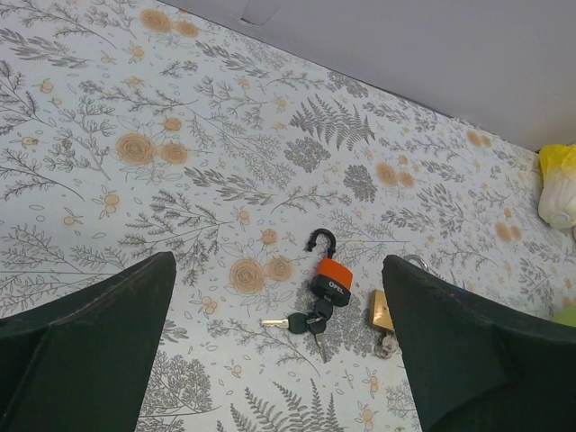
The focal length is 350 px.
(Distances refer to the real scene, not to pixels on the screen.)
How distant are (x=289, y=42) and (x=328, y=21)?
0.220 ft

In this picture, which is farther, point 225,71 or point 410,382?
point 225,71

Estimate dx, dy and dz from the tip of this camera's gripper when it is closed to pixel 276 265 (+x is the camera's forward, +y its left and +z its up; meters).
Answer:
(0.250, 0.003, -0.035)

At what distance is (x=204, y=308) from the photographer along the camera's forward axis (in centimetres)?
34.7

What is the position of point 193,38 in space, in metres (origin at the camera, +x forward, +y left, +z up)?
(0.478, 0.120, 0.247)

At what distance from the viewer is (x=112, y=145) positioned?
36.9 cm

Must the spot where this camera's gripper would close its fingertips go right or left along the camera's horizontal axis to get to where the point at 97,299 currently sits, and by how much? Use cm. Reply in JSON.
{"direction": "left", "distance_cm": 4.8}

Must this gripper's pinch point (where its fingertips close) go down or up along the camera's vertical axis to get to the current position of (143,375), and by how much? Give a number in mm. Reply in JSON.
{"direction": "down", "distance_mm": 35}

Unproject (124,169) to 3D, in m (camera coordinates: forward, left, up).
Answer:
(0.365, 0.162, 0.051)

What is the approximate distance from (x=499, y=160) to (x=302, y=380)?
620 mm

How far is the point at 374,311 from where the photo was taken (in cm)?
41.6

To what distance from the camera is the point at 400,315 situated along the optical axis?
12.8 cm

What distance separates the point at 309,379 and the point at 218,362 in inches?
3.91

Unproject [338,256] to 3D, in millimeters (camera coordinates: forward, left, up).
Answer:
(442, -72, -47)

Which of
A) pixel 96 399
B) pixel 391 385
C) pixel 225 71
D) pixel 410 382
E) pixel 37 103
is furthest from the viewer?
pixel 225 71

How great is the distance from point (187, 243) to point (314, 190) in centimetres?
18.5

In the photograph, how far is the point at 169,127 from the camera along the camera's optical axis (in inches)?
16.07

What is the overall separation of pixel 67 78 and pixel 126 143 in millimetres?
95

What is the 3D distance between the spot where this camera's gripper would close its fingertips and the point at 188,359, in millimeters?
221

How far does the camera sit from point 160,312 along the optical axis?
0.134m

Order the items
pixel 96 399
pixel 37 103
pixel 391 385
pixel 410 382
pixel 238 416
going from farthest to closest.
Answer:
pixel 391 385
pixel 37 103
pixel 238 416
pixel 410 382
pixel 96 399

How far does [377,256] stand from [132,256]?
0.302 meters

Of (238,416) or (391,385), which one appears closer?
(238,416)

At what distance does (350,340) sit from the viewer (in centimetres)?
40.3

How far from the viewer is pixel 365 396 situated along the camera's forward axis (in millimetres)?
385

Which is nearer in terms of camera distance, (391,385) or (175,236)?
(175,236)

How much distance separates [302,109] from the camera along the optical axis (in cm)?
51.8
